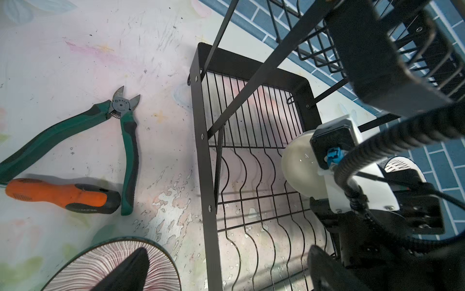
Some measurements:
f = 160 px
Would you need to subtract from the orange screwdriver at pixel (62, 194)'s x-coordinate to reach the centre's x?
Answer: no
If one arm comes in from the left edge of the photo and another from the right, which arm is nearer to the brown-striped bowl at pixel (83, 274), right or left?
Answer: left
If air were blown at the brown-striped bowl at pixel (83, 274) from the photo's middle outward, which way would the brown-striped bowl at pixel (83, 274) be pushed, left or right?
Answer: left
